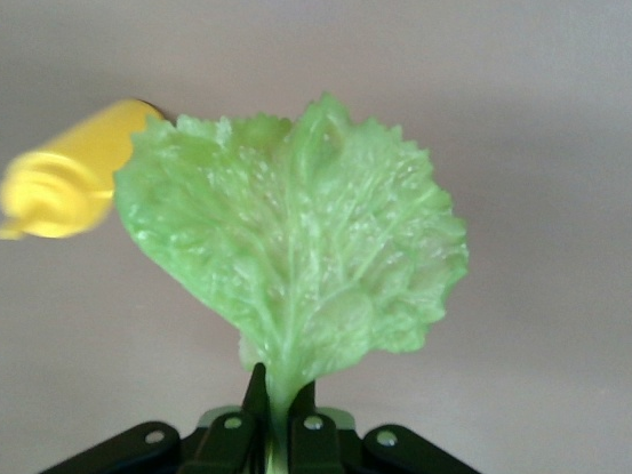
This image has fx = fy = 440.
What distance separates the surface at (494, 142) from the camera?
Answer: About 34.7 centimeters from the camera.
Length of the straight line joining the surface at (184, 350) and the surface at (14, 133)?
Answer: Roughly 25.6 centimeters.
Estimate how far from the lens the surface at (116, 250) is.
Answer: It's roughly 40.6 centimeters from the lens.
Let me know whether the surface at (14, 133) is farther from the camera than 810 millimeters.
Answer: no
